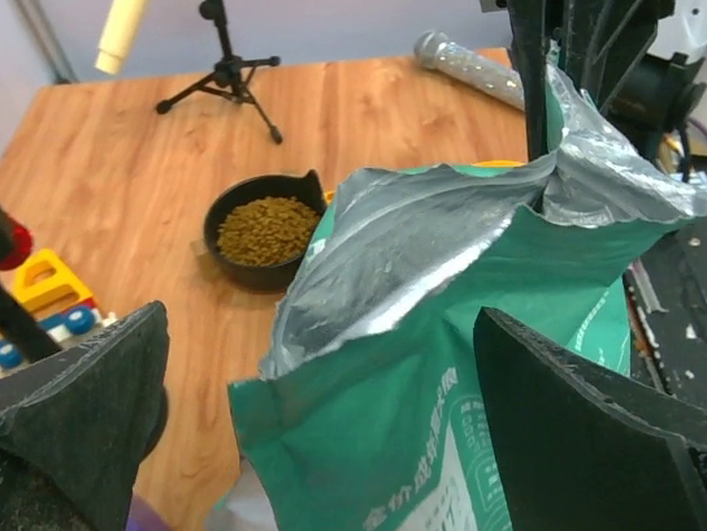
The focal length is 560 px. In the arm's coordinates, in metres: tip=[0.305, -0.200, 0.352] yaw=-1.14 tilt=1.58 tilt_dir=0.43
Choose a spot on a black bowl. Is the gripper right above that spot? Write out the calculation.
Black bowl: at (260, 277)
Where the gripper would land: (320, 317)
Offset right in the image ≈ -0.107 m
Offset up in the image ≈ 0.245 m
Image right, in the arm's axes = (cos(yaw), sin(yaw)) = (cos(-1.14), sin(-1.14)) = (0.418, -0.909)
Image up, in the arm's axes = (-sin(yaw), cos(yaw)) = (0.909, 0.418)
Move = offset right · image right + offset up · image up = -0.107 · (0.418, -0.909) + 0.245 · (0.909, 0.418) = (0.178, 0.200) m
Goal = tip + move = (0.305, -0.200) + (0.178, 0.200) = (0.483, 0.000) m
Distance to move = √(0.178² + 0.200²) = 0.268 m
Lined up (within 0.02 m)? 0.268 ≥ 0.02, so no
